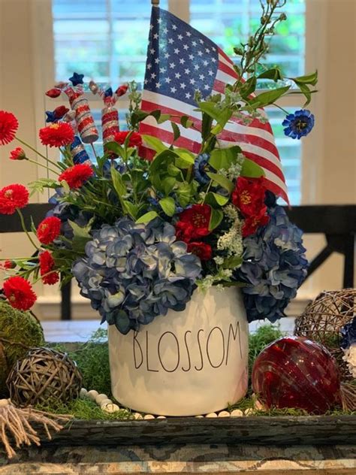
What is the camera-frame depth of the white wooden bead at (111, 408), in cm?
81.5
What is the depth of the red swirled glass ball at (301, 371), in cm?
77.7
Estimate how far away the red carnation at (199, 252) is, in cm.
75.4
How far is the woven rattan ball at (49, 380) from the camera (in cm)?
79.2
